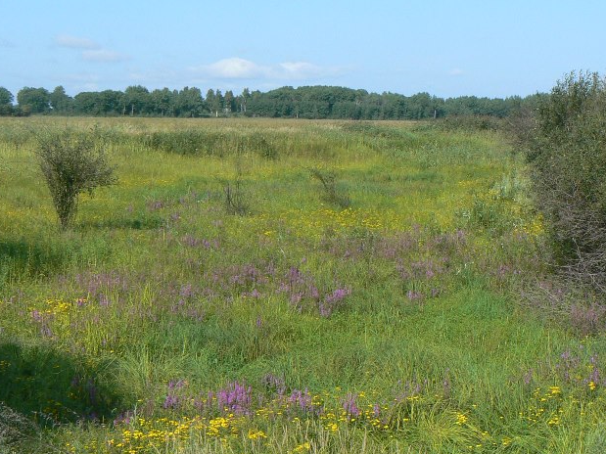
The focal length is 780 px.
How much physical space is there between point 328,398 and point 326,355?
1.28 meters

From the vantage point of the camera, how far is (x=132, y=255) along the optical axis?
12.3 meters

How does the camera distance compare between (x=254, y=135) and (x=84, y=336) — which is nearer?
(x=84, y=336)

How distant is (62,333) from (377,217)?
10299mm

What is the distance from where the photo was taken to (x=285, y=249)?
1311 centimetres

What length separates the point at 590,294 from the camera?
9.48 metres

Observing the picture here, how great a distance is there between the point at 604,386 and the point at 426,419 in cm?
151

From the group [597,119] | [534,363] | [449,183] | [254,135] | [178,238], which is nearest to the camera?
[534,363]

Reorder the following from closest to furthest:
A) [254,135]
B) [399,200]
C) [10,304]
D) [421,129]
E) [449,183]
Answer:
[10,304]
[399,200]
[449,183]
[254,135]
[421,129]

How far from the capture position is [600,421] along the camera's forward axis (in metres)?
5.53

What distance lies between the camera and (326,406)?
630cm

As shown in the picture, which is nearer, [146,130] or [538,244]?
[538,244]

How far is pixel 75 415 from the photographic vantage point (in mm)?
6069

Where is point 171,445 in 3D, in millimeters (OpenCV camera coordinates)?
(-904, 1507, 5260)

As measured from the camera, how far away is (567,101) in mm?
20960

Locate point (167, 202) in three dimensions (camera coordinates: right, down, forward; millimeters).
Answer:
(-3310, -602, 19039)

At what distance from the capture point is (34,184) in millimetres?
21328

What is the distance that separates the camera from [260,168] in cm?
2861

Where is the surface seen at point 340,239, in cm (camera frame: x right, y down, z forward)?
(67, 23, 1418)

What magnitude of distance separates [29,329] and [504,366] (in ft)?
16.3

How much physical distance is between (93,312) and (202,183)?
14401 millimetres

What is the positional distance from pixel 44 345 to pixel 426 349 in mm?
3820

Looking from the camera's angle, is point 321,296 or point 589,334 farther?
point 321,296
